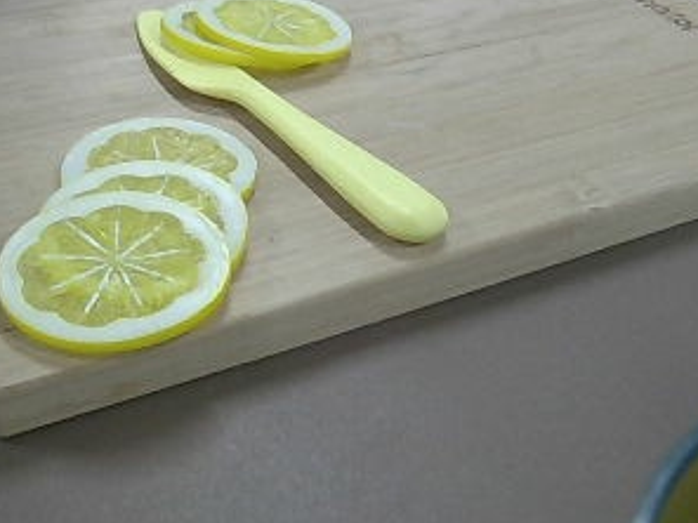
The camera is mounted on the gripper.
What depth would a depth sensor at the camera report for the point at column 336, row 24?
0.404 meters
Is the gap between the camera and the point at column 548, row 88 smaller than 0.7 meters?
yes
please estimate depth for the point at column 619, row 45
0.422 meters
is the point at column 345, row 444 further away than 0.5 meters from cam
no
